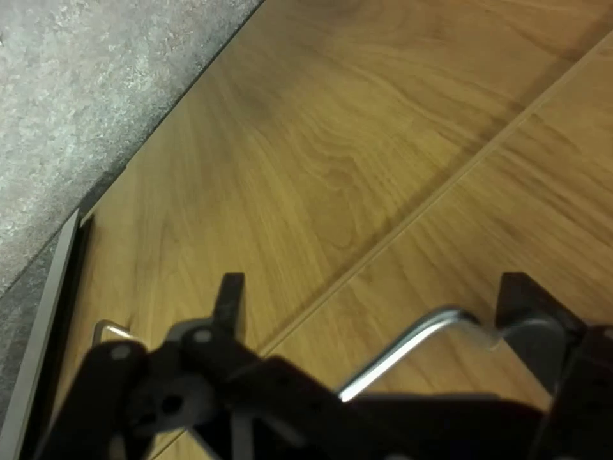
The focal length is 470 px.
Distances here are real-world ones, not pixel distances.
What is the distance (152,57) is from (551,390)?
82.6cm

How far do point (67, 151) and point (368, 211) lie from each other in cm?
77.4

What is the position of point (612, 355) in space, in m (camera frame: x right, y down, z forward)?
(0.070, 0.029, 0.112)

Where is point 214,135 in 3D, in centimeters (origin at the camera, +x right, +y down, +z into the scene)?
(-10.3, -10.6, 51.8)

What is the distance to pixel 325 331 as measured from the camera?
0.229m

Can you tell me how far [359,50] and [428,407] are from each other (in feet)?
1.027

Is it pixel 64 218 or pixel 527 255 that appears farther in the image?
pixel 64 218

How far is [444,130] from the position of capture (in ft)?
0.802

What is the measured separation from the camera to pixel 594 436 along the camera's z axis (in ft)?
0.257

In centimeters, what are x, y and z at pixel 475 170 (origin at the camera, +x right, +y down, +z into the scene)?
(7.6, -2.7, 21.6)

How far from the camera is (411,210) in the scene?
0.232 m

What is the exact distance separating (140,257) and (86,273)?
0.178 meters

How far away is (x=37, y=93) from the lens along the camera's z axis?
0.782 m

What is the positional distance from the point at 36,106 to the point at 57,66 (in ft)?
0.273

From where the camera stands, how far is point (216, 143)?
0.494 m

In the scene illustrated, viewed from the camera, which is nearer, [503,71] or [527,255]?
[527,255]

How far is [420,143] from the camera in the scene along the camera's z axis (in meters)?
0.252

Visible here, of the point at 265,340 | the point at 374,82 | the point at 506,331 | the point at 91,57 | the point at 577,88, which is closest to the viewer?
the point at 506,331

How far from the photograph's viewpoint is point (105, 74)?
79.7 cm

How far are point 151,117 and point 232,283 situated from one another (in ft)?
2.605

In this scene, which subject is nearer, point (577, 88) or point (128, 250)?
point (577, 88)

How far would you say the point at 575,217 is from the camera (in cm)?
17.2

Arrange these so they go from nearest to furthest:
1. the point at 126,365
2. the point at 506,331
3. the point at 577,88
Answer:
1. the point at 126,365
2. the point at 506,331
3. the point at 577,88
